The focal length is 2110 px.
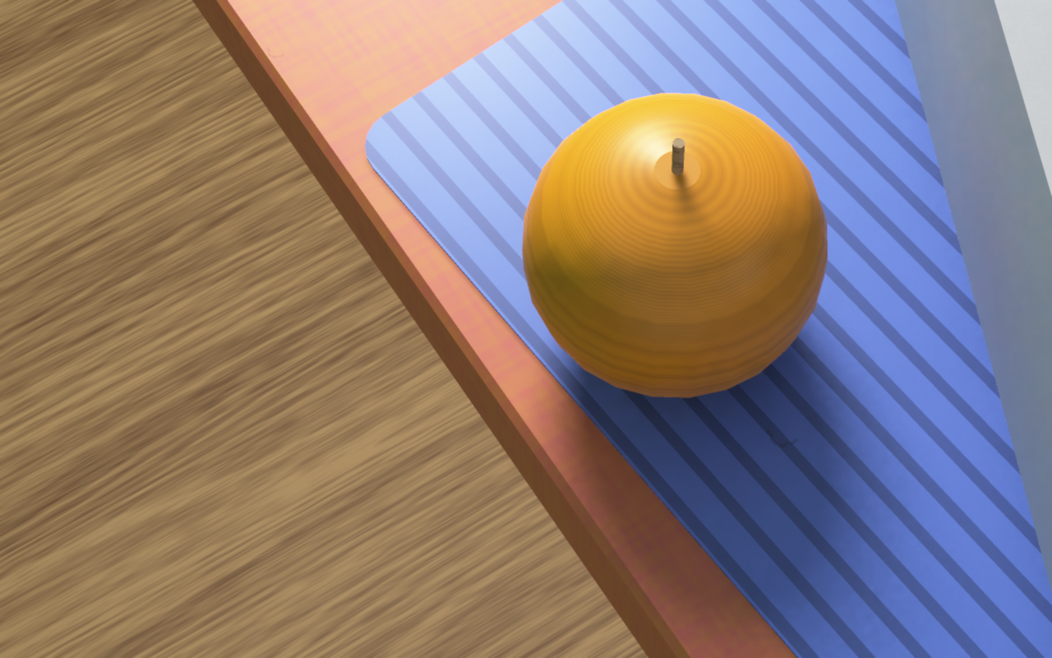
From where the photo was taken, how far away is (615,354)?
0.45 metres

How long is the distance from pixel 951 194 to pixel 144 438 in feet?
3.10

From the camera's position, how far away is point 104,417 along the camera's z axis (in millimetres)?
1382

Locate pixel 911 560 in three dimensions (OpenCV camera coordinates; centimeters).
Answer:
(8.4, 5.1, 46.1)

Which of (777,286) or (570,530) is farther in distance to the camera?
(570,530)

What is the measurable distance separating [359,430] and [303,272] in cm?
12.6

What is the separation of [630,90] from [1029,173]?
0.12 metres

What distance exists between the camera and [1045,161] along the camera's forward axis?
0.42 metres

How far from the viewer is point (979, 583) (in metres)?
0.46

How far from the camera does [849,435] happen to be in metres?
0.48

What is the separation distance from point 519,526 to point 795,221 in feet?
2.97

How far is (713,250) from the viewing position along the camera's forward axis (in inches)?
17.07

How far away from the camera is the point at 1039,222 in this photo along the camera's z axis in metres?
0.43

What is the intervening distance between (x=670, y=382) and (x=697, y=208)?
40 millimetres

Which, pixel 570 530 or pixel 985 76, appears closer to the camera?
pixel 985 76

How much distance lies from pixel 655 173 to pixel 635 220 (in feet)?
0.04

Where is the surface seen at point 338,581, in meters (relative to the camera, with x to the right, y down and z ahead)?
(-0.118, 0.158, 1.321)

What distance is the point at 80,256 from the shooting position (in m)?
1.44

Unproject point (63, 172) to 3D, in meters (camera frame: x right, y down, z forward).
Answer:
(-0.323, -0.109, 1.474)

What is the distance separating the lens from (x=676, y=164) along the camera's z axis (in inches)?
17.10
